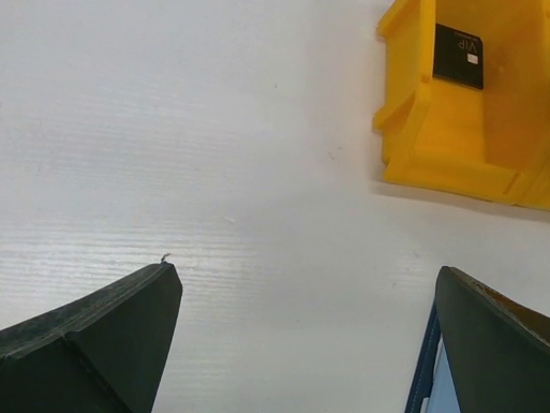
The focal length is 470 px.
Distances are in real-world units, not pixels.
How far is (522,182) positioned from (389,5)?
19.7cm

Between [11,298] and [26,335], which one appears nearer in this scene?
[26,335]

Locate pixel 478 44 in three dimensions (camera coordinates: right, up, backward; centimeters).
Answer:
(19.2, 15.2, -42.4)

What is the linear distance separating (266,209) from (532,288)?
0.237m

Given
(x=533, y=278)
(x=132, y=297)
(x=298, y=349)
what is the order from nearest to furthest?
(x=132, y=297)
(x=298, y=349)
(x=533, y=278)

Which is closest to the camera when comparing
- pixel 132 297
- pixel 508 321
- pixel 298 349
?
pixel 508 321

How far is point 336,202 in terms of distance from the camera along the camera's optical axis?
350 mm

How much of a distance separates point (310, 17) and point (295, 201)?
16.0cm

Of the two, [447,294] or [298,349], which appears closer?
[447,294]

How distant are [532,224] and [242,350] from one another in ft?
0.900

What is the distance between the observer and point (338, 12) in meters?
0.398

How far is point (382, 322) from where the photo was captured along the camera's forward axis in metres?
0.334

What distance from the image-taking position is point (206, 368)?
0.298 metres

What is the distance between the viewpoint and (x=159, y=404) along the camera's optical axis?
11.30 inches

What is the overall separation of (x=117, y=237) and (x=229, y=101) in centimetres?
12.7

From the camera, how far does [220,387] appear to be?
0.297 m

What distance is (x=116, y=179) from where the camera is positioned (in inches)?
12.48

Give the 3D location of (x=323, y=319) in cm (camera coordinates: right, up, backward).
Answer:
(3.4, -7.9, -32.4)

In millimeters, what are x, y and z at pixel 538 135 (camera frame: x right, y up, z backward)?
(200, 54, -335)

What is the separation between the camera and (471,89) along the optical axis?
0.412 m

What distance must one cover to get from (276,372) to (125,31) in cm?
26.1

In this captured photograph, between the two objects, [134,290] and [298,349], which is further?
[298,349]

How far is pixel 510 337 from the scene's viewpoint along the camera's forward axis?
84 mm
